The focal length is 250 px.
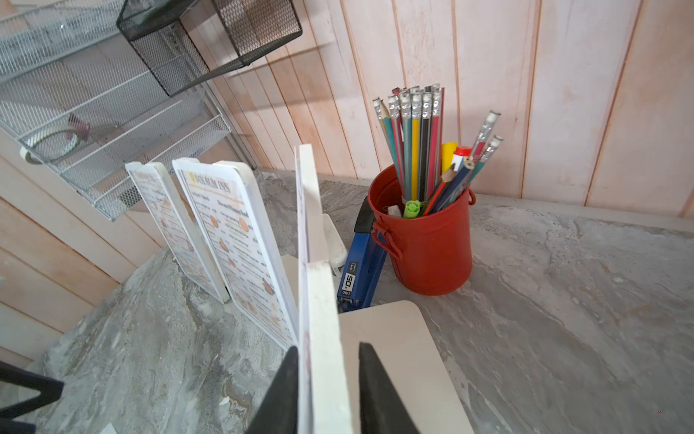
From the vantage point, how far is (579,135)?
290mm

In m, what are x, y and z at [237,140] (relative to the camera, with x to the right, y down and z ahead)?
(-0.343, -0.223, 0.762)

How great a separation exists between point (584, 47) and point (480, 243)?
19.9cm

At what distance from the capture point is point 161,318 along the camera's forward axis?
43.8 cm

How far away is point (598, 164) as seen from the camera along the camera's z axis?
0.971ft

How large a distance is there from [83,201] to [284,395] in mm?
749

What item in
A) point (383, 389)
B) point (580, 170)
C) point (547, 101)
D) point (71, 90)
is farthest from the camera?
point (71, 90)

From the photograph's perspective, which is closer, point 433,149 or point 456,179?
point 456,179

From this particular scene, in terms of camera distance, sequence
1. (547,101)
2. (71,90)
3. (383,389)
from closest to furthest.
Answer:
1. (383,389)
2. (547,101)
3. (71,90)

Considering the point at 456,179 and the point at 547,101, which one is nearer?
the point at 456,179

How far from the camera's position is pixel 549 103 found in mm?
288

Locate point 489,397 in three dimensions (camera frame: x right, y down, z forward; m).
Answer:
(0.118, 0.140, 0.217)

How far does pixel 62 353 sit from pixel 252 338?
1.578 ft

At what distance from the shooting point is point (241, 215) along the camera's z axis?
0.214 metres

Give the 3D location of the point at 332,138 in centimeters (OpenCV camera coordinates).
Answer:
(-3.2, -15.4, 52.9)

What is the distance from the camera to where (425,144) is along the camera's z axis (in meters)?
0.236

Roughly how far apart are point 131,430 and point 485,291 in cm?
46.7

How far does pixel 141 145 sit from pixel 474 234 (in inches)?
27.86

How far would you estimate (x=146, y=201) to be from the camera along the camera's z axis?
0.418m

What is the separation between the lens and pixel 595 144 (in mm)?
286

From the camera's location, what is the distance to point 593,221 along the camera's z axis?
0.949 feet

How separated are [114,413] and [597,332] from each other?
0.576 metres

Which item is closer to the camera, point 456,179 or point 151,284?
point 456,179
